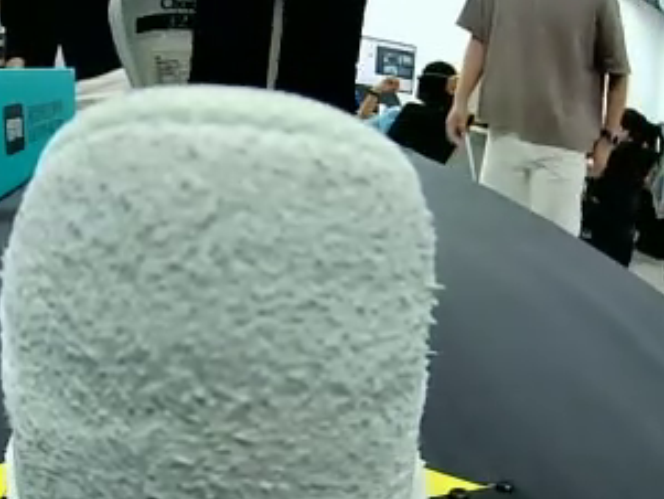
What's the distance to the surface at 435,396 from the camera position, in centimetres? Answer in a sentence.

In this image, the depth of the surface at 435,396 is roughly 19.8 cm.

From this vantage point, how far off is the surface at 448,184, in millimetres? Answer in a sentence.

From the lens, the surface at 448,184 is about 685 mm away.

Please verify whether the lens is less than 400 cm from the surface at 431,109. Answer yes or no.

yes

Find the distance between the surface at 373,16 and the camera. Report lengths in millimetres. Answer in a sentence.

Looking through the camera, the surface at 373,16 is about 3012 mm away.

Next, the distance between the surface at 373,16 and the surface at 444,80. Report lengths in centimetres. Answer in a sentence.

The 3D distance between the surface at 373,16 and the surface at 444,80 comes to 133.4 cm.

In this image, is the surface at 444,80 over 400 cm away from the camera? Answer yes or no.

no

